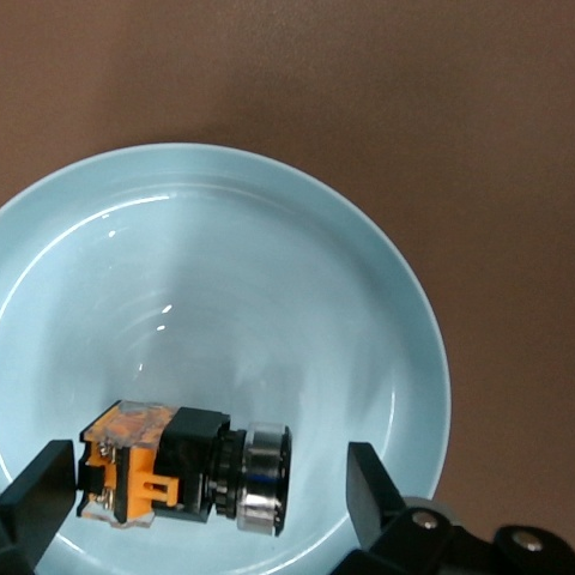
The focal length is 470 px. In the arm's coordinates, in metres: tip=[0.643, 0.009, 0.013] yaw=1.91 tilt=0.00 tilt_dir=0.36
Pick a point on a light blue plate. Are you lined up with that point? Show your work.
Light blue plate: at (179, 274)
Going straight down, the gripper lands at: (210, 468)
Error right in the image ≈ -0.011 m
Error up in the image ≈ 0.068 m
Image right, in the arm's axes = (cos(yaw), sin(yaw)) = (cos(1.91), sin(1.91)) = (-0.333, 0.943)
Image up, in the arm's axes = (-sin(yaw), cos(yaw)) = (-0.943, -0.333)
Move = error right × image right + error up × image up = -0.011 × (-0.333, 0.943) + 0.068 × (-0.943, -0.333) = (-0.060, -0.033) m
Goal = tip + move = (0.643, 0.009) + (-0.060, -0.033) = (0.583, -0.024) m
Distance to move = √((-0.060)² + (-0.033)²) = 0.068 m
Lined up (within 0.02 m)? 0.068 ≥ 0.02, so no
